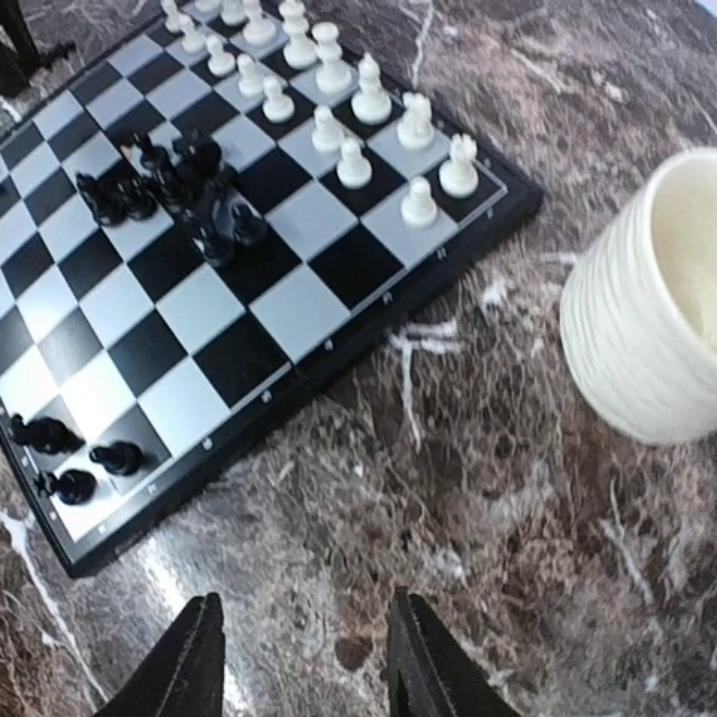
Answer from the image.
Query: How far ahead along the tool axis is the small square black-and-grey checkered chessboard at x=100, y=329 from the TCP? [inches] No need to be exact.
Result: The small square black-and-grey checkered chessboard at x=100, y=329 is 6 in ahead.
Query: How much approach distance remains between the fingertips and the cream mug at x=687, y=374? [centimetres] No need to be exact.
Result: That'd be 5 cm.
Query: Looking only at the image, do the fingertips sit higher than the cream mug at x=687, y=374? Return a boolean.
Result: False.
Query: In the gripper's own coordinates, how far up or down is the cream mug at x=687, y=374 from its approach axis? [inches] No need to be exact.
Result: The gripper's vertical error to the cream mug at x=687, y=374, expressed in its own frame, is 1 in up.
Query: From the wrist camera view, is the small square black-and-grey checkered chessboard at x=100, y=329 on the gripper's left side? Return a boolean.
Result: True
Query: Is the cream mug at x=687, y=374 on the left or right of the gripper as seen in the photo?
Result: Right, judging by the image.
